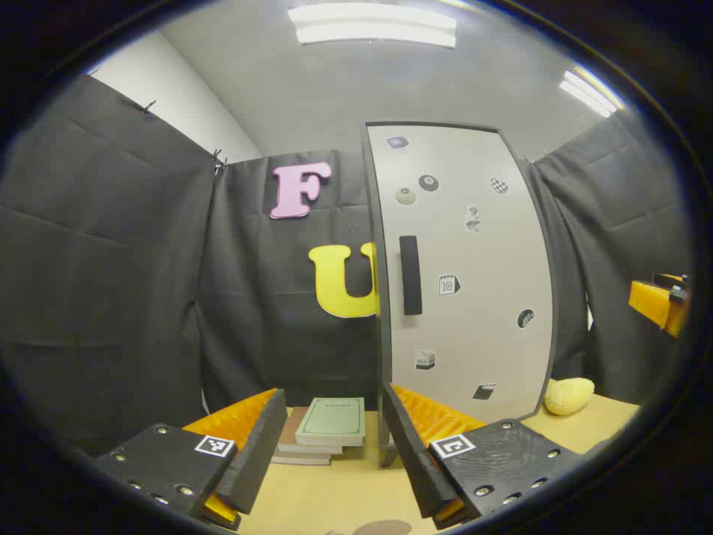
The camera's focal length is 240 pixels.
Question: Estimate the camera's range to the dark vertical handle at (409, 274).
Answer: The depth is 16.7 in.

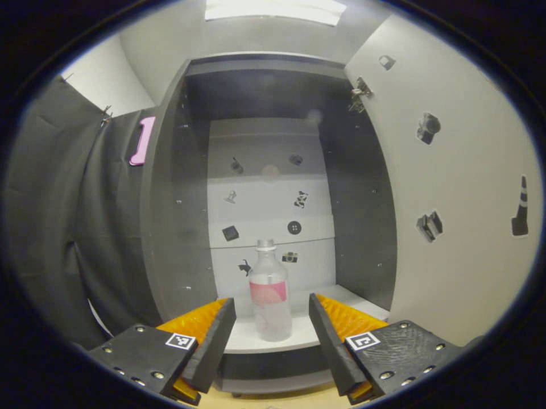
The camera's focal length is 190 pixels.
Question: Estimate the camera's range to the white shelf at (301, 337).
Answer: The depth is 9.3 in.

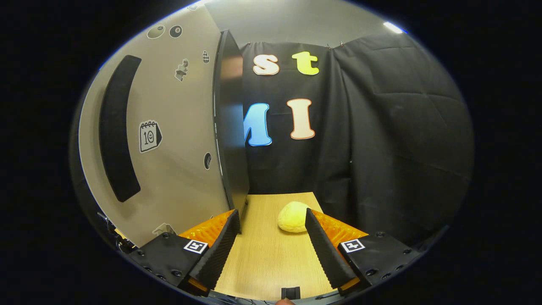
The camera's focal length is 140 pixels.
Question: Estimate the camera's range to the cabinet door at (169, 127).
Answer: The depth is 6.0 in.

